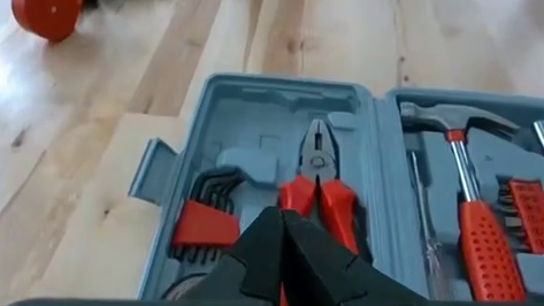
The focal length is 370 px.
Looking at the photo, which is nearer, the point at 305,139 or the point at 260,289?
the point at 260,289

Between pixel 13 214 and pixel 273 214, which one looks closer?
pixel 273 214

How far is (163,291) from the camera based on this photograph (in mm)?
200

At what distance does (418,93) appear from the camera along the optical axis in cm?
27.4

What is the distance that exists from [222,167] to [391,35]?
0.228 metres

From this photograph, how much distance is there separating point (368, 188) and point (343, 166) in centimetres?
2.2

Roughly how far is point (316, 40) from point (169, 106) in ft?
0.506

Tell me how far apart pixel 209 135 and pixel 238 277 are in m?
0.211

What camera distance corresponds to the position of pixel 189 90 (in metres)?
0.310

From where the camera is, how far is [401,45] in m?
0.356

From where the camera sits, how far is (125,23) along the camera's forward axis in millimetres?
375

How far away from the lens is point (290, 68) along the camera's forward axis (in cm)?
33.0

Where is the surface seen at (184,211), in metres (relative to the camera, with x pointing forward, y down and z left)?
(0.222, 0.035, 0.053)

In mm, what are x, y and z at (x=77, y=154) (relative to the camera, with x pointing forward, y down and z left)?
(268, 1, 146)

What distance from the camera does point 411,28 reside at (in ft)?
1.230

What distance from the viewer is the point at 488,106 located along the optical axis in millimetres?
273

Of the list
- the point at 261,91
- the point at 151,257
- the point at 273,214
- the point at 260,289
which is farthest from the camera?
the point at 261,91

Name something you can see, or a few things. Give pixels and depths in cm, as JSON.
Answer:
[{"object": "hammer", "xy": [476, 227], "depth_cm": 20.2}]
